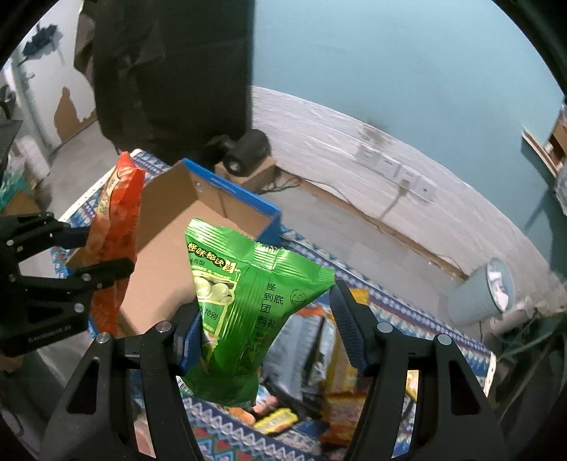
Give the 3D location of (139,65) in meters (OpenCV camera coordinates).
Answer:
(-0.364, -0.442, 0.377)

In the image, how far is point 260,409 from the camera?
0.684 ft

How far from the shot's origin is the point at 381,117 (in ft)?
1.981

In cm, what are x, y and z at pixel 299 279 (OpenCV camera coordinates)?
(1.1, 2.3, 9.6)

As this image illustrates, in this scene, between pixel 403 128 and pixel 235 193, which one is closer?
pixel 235 193

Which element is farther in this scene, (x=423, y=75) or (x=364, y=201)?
(x=364, y=201)

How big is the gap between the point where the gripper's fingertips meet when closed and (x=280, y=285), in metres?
0.039

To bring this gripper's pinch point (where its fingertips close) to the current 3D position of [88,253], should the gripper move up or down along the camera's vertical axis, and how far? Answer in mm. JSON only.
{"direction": "up", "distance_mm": 20}

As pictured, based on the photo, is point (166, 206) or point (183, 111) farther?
point (183, 111)

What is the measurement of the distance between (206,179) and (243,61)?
619mm

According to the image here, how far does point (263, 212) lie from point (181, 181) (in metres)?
0.195

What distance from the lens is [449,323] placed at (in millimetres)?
663

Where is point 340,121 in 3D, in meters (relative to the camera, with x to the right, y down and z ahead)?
(0.241, -0.394, 0.708)

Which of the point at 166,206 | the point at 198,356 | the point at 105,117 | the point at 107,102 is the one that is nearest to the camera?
the point at 198,356

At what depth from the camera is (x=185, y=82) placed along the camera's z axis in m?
0.537

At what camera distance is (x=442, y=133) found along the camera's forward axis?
1.635 ft

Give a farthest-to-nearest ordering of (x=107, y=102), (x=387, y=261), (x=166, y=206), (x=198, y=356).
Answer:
(x=387, y=261) > (x=107, y=102) > (x=166, y=206) > (x=198, y=356)

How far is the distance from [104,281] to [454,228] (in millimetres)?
1020

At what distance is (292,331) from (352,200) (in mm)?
769

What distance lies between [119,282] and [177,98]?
0.646m

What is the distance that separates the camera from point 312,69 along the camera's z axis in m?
0.611

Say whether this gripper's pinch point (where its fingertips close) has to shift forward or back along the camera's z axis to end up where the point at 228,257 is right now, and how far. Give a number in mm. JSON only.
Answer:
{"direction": "back", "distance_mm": 34}

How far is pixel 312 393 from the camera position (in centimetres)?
26.5

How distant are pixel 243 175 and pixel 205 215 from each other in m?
0.487

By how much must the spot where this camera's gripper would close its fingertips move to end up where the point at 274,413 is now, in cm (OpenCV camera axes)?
(-0.1, 19.9, 7.8)

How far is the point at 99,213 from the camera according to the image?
11.1cm

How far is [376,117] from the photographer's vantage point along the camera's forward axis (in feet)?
2.016
